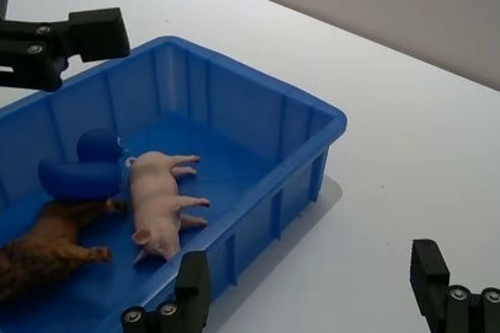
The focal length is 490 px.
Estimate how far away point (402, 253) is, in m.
0.342
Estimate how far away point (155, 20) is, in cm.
58.7
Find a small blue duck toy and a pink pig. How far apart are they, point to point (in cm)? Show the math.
Small blue duck toy: at (97, 175), depth ≈ 30.9 cm
Pink pig: at (157, 202), depth ≈ 31.6 cm
Difference across the image ≈ 4.1 cm
Depth difference = 31.6 - 30.9 = 0.7 cm
Straight-line distance = √(difference across the image² + depth difference²) = √(4.1² + 0.7²) = 4.2 cm
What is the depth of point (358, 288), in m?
0.315
